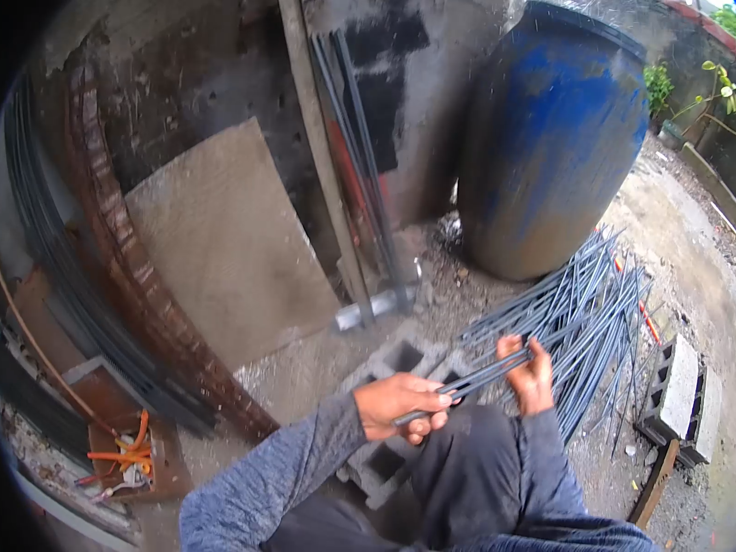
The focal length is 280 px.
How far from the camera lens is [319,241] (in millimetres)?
826

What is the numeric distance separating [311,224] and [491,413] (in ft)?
2.078

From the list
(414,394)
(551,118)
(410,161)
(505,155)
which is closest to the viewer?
(414,394)

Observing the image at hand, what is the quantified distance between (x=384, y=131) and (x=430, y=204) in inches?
16.05

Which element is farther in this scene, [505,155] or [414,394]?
[505,155]

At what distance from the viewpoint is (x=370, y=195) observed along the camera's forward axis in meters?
0.637

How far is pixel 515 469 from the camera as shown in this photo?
29.8cm

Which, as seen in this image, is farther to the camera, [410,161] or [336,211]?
[410,161]

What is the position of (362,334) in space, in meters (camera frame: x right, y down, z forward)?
(-0.016, 0.172, 0.828)

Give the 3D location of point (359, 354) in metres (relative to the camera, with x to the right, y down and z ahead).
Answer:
(-0.028, 0.227, 0.797)

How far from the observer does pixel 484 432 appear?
31.6cm

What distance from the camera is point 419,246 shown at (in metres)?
1.004

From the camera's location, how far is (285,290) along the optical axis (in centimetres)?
69.3

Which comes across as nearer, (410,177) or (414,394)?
(414,394)

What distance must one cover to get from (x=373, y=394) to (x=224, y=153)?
0.491 m

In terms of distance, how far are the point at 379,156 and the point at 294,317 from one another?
0.498 metres

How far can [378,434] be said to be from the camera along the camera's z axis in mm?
291

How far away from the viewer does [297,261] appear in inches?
26.29

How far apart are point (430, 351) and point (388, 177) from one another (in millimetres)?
515

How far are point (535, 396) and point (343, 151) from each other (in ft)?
1.953

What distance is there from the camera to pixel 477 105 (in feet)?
1.796

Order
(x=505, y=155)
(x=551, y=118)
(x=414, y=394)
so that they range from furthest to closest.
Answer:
(x=505, y=155)
(x=551, y=118)
(x=414, y=394)

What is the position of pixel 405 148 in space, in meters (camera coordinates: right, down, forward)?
(0.100, -0.362, 0.738)
